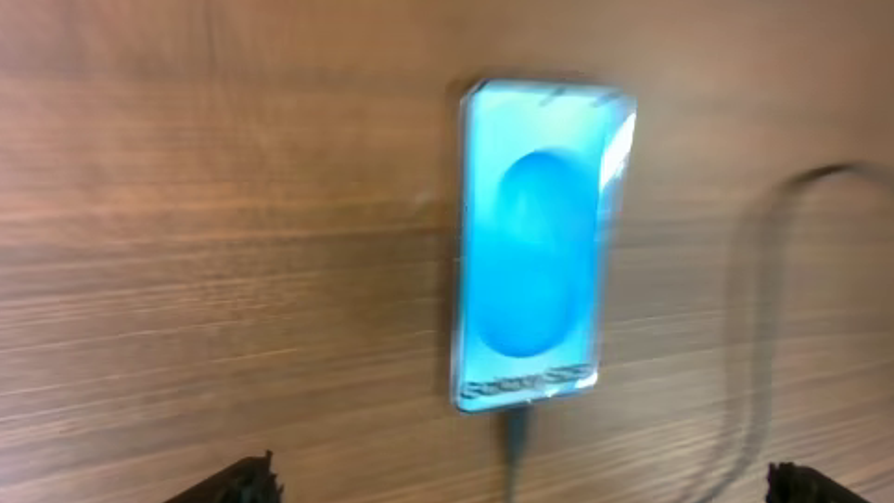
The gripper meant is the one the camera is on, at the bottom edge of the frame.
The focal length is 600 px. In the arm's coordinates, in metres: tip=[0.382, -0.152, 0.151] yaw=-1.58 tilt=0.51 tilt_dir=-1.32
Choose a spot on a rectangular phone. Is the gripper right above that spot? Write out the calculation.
Rectangular phone: at (548, 130)
Spot straight below the gripper: (334, 246)
Error right in the image: about 0.088 m
Error up in the image: about 0.041 m
Image right, in the arm's axes = (cos(yaw), sin(yaw)) = (cos(-1.58), sin(-1.58)) = (-0.009, -1.000)
Image up, in the arm's axes = (-sin(yaw), cos(yaw)) = (1.000, -0.009)
Move = error right * image right + error up * image up = 0.088 * (-0.009, -1.000) + 0.041 * (1.000, -0.009) = (0.040, -0.088) m
New position = tip + move = (0.382, -0.152) + (0.040, -0.088) = (0.422, -0.240) m
Length of the move = sqrt(0.040^2 + (-0.088)^2) = 0.097 m
Lined up (within 0.02 m)? 0.097 >= 0.02, so no
